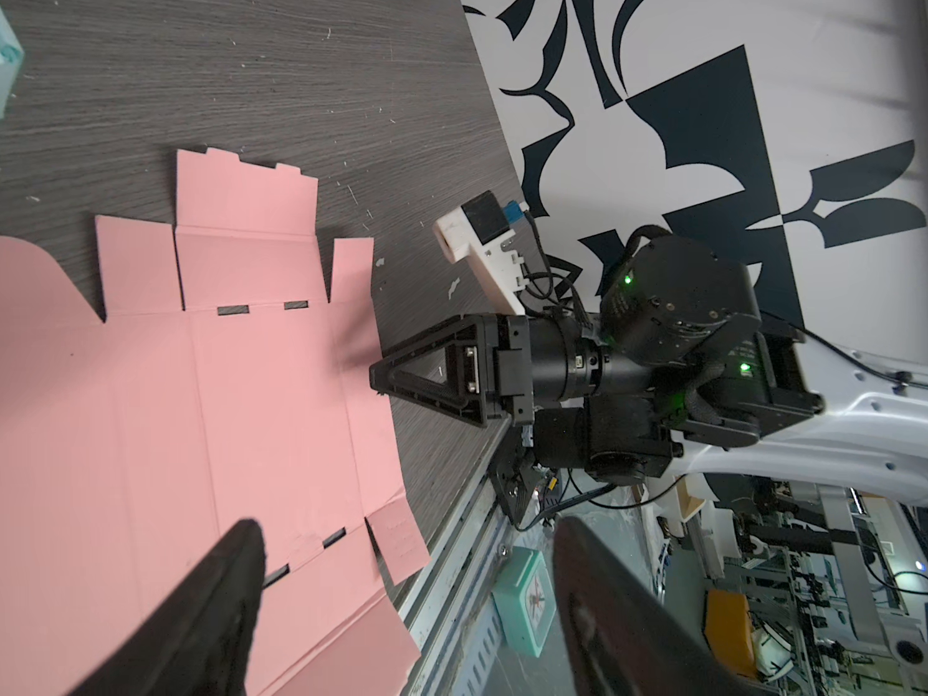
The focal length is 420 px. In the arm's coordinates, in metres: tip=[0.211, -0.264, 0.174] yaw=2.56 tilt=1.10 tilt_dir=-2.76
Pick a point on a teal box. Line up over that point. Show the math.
Teal box: at (523, 591)
Spot straight below the gripper: (136, 510)
Offset right in the picture ≈ 0.315 m
Offset up in the picture ≈ -0.077 m
Picture right, in the arm's axes = (cos(yaw), sin(yaw)) = (cos(2.56), sin(2.56)) = (-0.836, 0.549)
Picture up, in the arm's axes = (-sin(yaw), cos(yaw)) = (-0.549, -0.836)
Move = offset right × picture right + offset up × picture up = 0.315 × (-0.836, 0.549) + (-0.077) × (-0.549, -0.836) = (-0.221, 0.237) m
Goal = tip + move = (0.211, -0.264) + (-0.221, 0.237) = (-0.010, -0.027) m
Distance to move = √((-0.221)² + 0.237²) = 0.324 m
Lined up before moving (within 0.02 m)? 0.324 ≥ 0.02, so no
